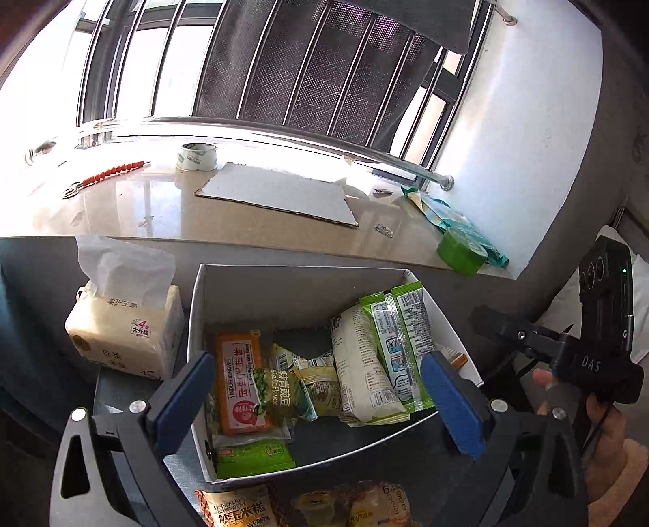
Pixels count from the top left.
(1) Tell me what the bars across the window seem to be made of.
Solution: They seem to be made of metal.
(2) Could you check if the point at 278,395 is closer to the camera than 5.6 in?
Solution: no
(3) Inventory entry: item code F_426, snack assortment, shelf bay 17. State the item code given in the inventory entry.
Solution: F_426
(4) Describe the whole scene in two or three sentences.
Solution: An open white box holding assorted snack packets sits below a bright windowsill, with a pack of tissues to its left and more packets in front. On the sill are a flat pale sheet, rolls of tape, a red-handled tool and a teal packet, with metal bars across the window behind. The black jaws of a gripper with blue pads reach in from the bottom, and a hand is visible at the right.
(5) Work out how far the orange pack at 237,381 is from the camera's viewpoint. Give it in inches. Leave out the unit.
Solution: 9.5
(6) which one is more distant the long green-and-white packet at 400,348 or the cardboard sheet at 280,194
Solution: cardboard sheet
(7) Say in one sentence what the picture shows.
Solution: A black two-fingered gripper is held over an open box of snack packets beside a windowsill.
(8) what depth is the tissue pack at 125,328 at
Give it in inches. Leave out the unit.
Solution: 7.5
